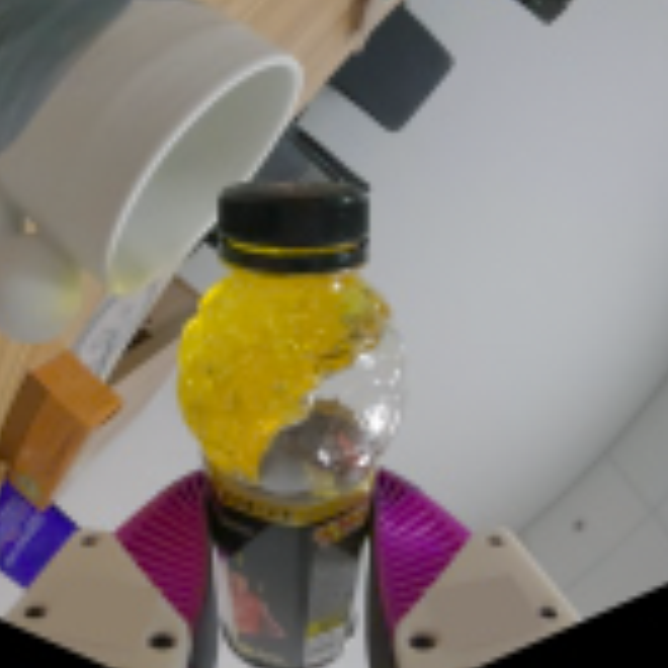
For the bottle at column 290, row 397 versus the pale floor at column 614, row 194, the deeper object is the pale floor.
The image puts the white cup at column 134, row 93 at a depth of 0.08 m.
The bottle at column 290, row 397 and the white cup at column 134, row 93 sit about 0.07 m from each other.
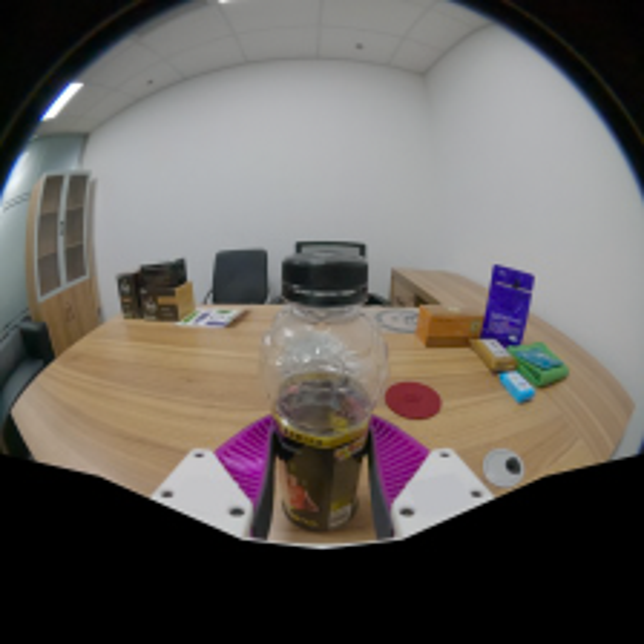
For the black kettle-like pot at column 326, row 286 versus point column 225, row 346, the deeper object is point column 225, row 346.
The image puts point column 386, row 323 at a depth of 0.65 m.
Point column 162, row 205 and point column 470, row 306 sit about 2.19 m from each other.
